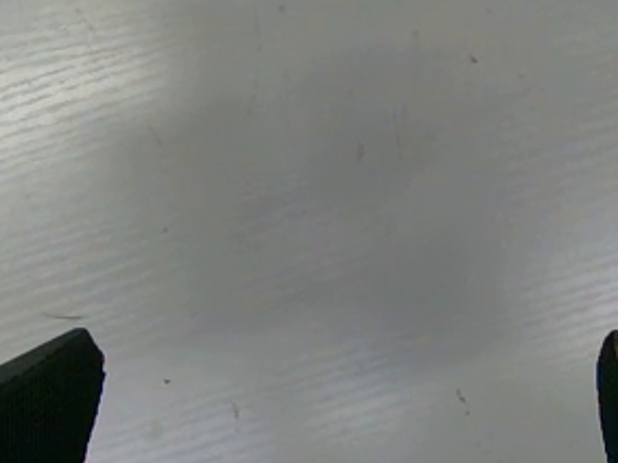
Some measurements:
(1) Estimate the extra distance from the camera to point x=217, y=293 compared with point x=610, y=422.
Solution: ~16.7 centimeters.
(2) How far is point x=416, y=219 from where the picture was taken?
Solution: ~30.5 centimeters.
(3) If I drew a straight line from point x=610, y=422 to point x=422, y=160, how long would it be?
Solution: ~17.7 centimeters.
(4) If you stretched a string from point x=68, y=285 straight to point x=317, y=92, how long would it be?
Solution: ~10.6 centimeters.
